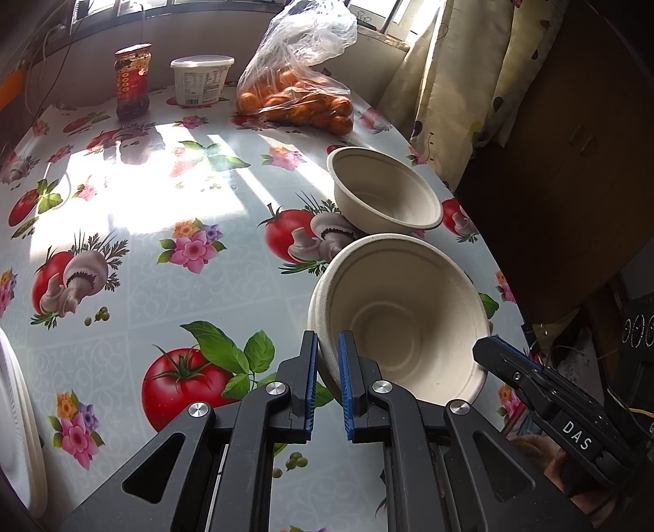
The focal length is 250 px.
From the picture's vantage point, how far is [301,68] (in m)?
0.318

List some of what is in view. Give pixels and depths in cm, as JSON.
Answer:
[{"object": "desk", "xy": [172, 254], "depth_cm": 18.0}]

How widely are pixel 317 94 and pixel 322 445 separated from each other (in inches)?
17.30

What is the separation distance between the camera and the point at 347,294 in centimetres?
16.5

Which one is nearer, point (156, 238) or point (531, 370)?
point (531, 370)

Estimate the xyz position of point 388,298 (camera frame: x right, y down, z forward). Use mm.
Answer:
(48, 18, 189)

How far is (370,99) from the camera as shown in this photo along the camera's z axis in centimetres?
61.3

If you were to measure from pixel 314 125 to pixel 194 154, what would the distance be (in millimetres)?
209

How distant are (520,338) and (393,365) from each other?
222 mm

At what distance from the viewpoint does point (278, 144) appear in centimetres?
31.2

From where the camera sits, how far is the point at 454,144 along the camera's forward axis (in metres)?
0.456

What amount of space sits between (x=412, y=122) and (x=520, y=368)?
715 mm

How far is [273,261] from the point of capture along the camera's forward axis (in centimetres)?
20.7

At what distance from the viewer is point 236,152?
0.910 ft

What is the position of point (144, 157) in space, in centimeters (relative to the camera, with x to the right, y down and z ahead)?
(-22.6, -14.6, 22.9)

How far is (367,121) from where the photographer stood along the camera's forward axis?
16.75 inches

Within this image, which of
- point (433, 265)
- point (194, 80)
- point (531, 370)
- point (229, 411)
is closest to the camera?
point (229, 411)

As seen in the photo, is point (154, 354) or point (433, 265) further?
point (433, 265)
